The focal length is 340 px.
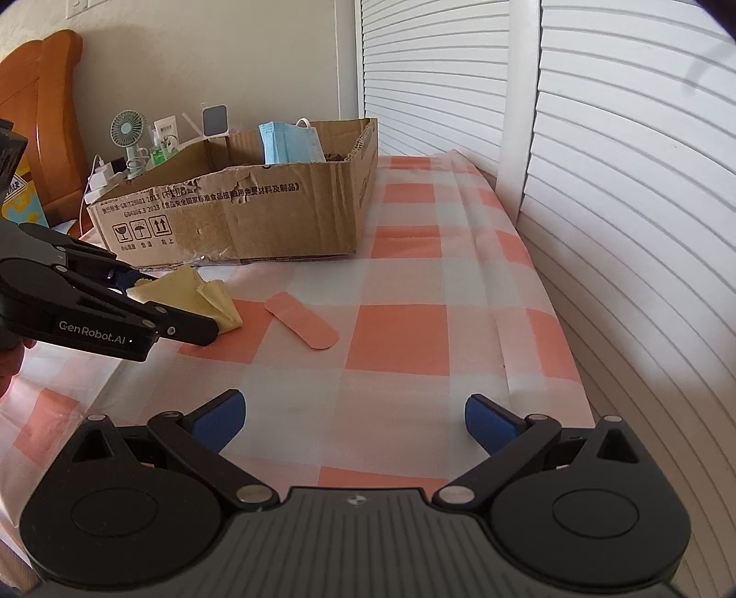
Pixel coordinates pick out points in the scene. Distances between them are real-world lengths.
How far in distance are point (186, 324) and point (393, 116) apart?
0.769m

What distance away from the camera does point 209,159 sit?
1.435ft

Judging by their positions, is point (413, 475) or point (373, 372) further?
point (373, 372)

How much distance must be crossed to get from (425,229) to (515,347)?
15.1 cm

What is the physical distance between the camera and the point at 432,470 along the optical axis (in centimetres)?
13.6

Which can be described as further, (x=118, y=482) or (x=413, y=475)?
(x=413, y=475)

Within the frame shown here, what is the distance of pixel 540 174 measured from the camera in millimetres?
314

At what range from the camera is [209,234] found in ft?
0.830

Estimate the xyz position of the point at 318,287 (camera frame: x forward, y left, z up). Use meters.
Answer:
(0.242, 0.029, 0.020)

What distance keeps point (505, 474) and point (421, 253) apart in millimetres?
222

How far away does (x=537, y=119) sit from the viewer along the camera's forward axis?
287mm

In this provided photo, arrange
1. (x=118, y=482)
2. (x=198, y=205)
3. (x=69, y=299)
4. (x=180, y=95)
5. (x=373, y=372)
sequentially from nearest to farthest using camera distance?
(x=118, y=482)
(x=69, y=299)
(x=373, y=372)
(x=198, y=205)
(x=180, y=95)

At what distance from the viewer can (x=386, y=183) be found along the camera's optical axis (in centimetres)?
39.0

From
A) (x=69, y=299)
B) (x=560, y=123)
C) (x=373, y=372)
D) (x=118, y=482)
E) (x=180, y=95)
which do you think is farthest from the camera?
(x=180, y=95)

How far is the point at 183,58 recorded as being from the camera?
0.694 m

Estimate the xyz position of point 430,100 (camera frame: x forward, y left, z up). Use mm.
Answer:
(552, -136, 412)

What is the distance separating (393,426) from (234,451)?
0.078m

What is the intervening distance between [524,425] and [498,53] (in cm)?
47.9

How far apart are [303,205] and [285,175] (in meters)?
0.026

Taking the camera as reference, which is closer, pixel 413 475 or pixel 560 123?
pixel 413 475

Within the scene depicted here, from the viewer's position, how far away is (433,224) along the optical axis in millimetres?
303

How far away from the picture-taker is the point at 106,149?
0.772 m

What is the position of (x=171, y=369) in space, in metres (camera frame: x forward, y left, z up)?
(0.189, 0.117, -0.033)
